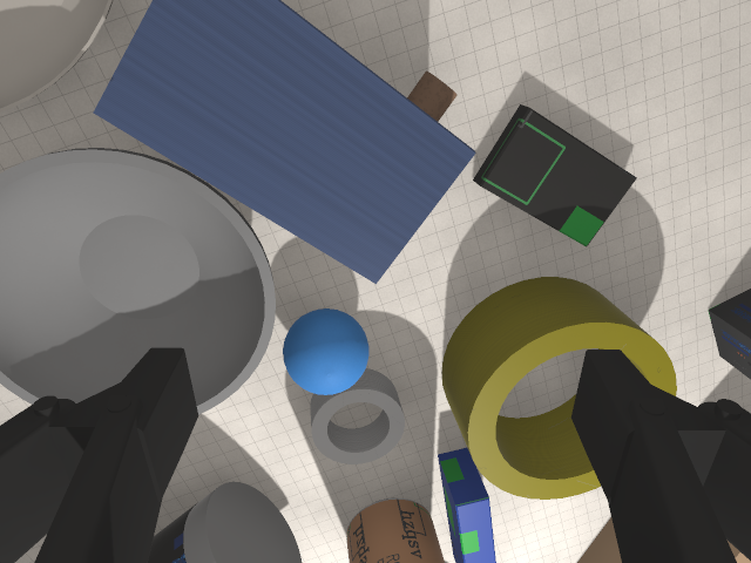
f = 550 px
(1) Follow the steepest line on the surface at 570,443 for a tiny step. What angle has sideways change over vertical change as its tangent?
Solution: 0°
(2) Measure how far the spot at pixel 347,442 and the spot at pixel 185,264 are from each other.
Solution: 5 inches
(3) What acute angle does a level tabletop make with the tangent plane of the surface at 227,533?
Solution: 90°
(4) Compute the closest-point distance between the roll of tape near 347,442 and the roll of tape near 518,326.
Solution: 1 inch
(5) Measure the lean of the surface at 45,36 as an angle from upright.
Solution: 75°
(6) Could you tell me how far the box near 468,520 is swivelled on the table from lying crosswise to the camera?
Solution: 80°
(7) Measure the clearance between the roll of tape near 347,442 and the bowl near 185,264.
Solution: 2 inches
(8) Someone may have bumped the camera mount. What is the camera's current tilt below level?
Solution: 64°
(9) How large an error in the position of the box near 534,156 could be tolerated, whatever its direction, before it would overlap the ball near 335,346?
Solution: 3 inches
